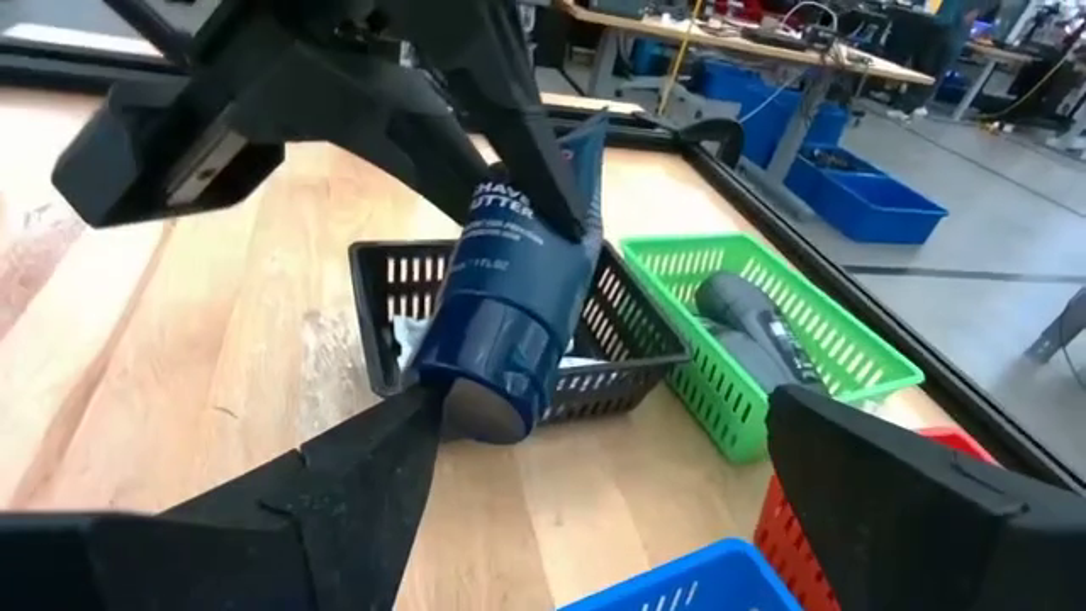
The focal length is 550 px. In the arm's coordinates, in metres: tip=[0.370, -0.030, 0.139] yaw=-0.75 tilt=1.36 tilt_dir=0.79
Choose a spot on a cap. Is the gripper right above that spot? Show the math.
Cap: pixel (484, 364)
Where the gripper would land: below the image
Error right in the image ≈ -0.023 m
Error up in the image ≈ 0.002 m
Image right, in the arm's axes = (cos(yaw), sin(yaw)) = (cos(-0.75), sin(-0.75)) = (0.732, -0.682)
Image up, in the arm's axes = (-sin(yaw), cos(yaw)) = (0.682, 0.732)
Move = error right · image right + error up · image up = -0.023 · (0.732, -0.682) + 0.002 · (0.682, 0.732) = (-0.015, 0.017) m
New position = tip + move = (0.370, -0.030) + (-0.015, 0.017) = (0.355, -0.013) m
Distance to move = √((-0.015)² + 0.017²) = 0.023 m
Lined up (within 0.02 m)? 0.023 ≥ 0.02, so no
